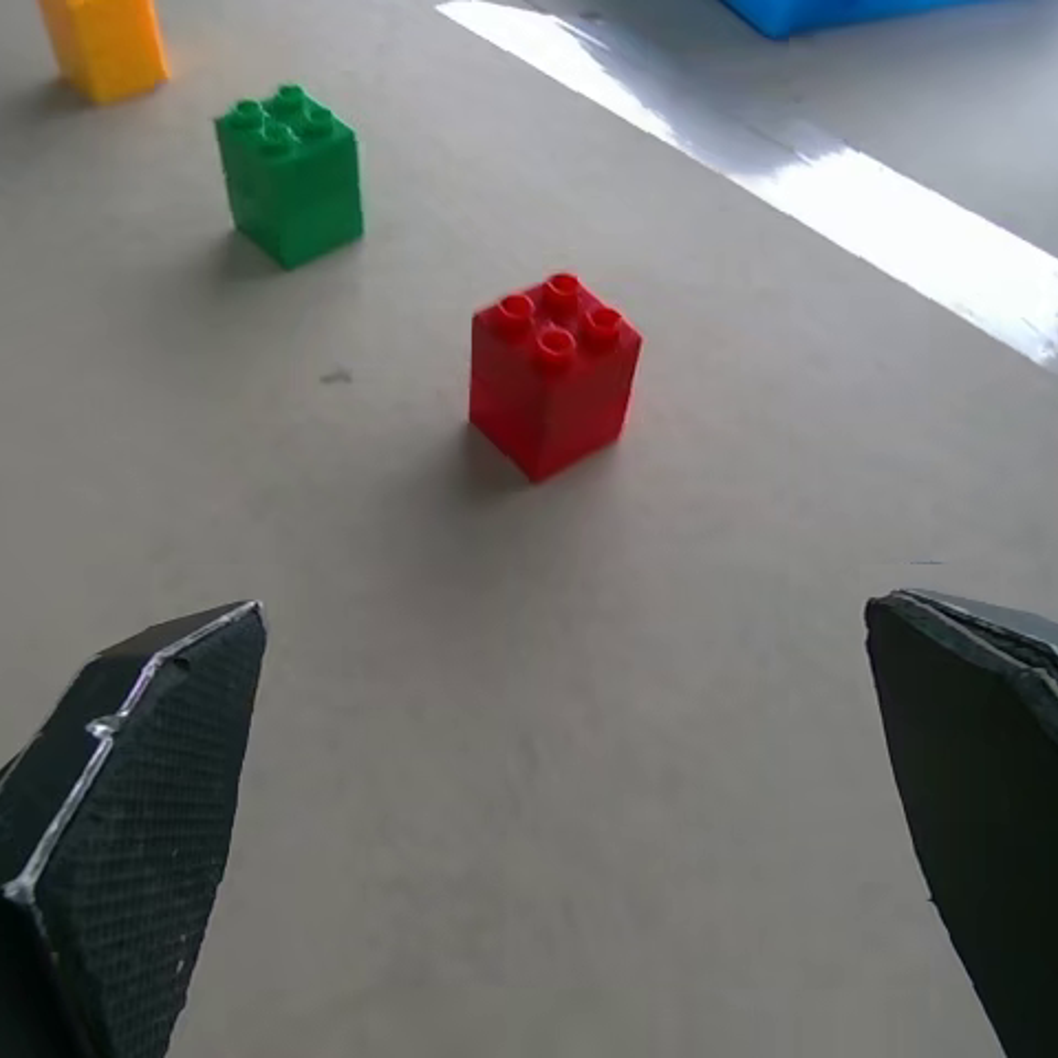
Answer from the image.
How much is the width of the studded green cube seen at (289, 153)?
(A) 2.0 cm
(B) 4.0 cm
(B) 4.0 cm
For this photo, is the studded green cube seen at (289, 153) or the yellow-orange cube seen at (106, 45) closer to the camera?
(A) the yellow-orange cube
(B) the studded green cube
(B) the studded green cube
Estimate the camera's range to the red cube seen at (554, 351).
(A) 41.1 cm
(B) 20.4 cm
(B) 20.4 cm
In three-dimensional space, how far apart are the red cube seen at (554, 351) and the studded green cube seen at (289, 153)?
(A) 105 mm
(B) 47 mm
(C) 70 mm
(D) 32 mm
(A) 105 mm
